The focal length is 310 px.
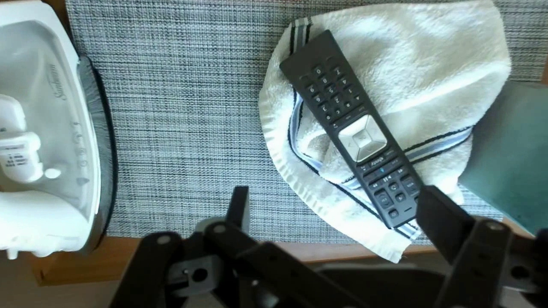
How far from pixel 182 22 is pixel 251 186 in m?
0.174

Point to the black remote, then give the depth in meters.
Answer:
(355, 128), 0.274 meters

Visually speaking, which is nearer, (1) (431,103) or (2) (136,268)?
(2) (136,268)

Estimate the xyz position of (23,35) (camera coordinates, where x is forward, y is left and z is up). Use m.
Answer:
(0.245, 0.196, 0.094)

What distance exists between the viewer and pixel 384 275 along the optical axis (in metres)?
0.092

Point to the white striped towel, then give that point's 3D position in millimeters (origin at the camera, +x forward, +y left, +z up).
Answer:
(428, 72), at (264, -128, 70)

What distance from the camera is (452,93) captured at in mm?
277

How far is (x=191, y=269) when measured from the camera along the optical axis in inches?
4.43

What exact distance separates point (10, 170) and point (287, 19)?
0.276 metres

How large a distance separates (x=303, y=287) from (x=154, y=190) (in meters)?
0.297

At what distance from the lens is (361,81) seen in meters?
0.278

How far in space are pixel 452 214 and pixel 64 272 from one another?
42.4 cm

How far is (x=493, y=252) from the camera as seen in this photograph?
9.3cm

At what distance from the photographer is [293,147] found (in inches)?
12.24

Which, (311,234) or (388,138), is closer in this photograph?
(388,138)

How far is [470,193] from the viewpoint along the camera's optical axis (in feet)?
1.109

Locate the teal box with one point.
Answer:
[509,158]

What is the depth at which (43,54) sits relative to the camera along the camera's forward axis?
0.851 ft

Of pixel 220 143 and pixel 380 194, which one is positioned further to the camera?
pixel 220 143

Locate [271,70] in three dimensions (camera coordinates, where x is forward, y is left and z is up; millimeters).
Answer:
(282, 4, 76)
